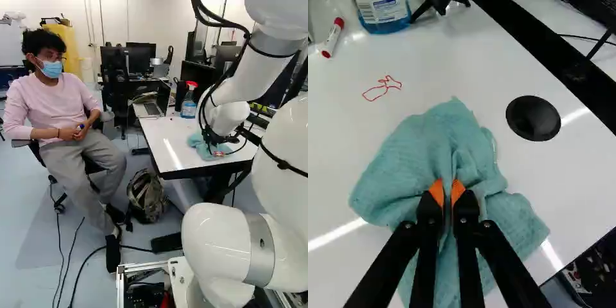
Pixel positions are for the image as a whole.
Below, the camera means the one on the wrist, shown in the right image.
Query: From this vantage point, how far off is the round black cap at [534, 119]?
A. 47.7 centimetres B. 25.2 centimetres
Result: B.
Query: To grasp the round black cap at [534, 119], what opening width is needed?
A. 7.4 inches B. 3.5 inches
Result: B.
